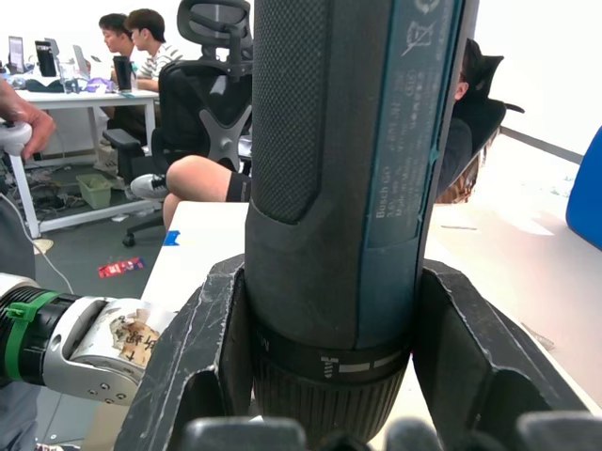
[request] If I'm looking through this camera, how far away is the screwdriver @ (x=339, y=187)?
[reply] Approximately 5.8 cm.
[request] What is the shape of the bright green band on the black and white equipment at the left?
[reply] The band is ring-shaped.
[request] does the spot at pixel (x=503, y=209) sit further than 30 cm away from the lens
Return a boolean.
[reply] True
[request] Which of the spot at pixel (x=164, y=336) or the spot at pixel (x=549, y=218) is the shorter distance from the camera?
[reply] The spot at pixel (x=164, y=336).
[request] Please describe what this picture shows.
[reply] A dark grey and teal handheld Bosch tool is held upright between two black gripper fingers, with people seated in a workspace in the background.
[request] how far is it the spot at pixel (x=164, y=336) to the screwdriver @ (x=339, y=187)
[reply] Approximately 3.9 cm.
